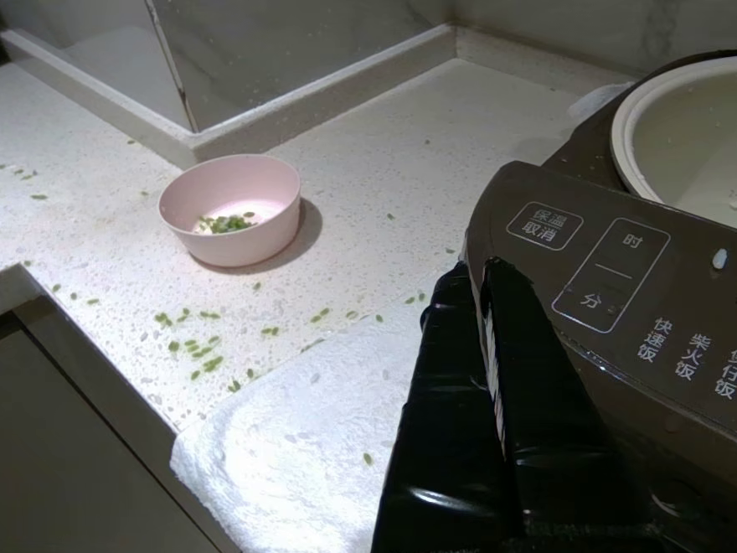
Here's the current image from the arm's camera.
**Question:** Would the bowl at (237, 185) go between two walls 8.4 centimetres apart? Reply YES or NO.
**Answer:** NO.

